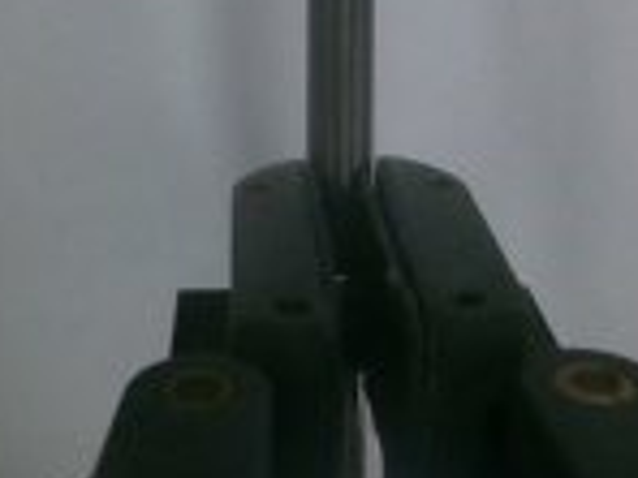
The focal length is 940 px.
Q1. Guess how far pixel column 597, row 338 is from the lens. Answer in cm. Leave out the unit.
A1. 16

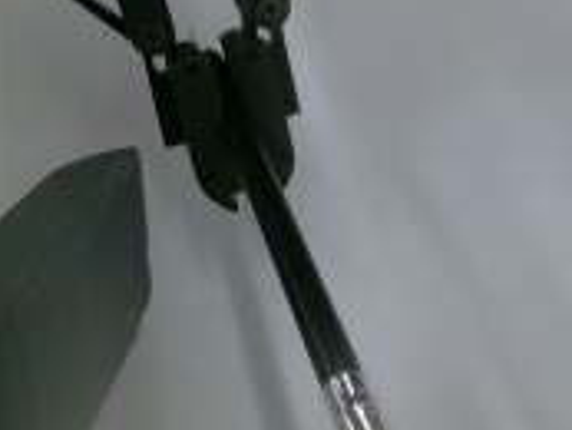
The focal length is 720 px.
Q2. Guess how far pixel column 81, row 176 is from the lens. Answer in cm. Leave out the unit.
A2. 9

